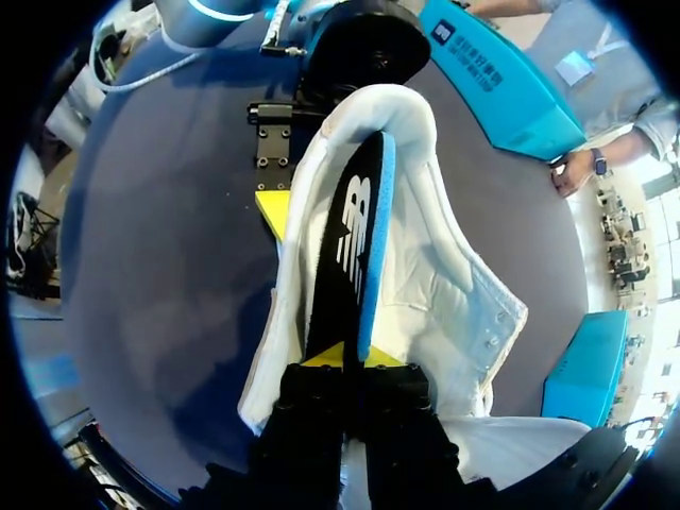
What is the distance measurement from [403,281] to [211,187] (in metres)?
0.170

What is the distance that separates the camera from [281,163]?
0.118 m

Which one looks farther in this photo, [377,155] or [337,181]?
[337,181]

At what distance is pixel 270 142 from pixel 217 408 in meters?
0.203

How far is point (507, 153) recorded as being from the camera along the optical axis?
285mm

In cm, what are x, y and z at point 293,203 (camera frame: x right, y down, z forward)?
(-2.5, -2.4, 8.8)

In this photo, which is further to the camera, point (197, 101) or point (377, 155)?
point (197, 101)

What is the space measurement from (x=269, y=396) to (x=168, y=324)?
13.3cm

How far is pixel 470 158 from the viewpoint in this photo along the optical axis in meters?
0.247

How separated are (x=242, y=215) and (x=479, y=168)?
0.286 meters

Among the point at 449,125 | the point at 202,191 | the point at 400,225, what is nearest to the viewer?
the point at 400,225

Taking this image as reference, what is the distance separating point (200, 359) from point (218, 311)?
44 millimetres

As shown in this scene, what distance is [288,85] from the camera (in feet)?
0.627

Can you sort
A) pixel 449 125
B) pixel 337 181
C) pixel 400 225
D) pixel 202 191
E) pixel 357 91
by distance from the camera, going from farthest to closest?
pixel 449 125, pixel 202 191, pixel 400 225, pixel 337 181, pixel 357 91

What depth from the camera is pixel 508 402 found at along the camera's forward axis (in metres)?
0.209

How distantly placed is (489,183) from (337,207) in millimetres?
250

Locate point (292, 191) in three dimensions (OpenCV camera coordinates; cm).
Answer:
(-2.6, -2.9, 8.9)

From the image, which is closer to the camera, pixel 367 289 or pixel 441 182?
pixel 367 289

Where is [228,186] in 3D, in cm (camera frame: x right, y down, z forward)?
(-10.6, -6.3, 15.9)

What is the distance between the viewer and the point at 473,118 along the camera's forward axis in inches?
10.81

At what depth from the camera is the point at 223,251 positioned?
0.152 metres

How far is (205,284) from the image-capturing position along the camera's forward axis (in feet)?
0.472

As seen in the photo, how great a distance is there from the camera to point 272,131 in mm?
116
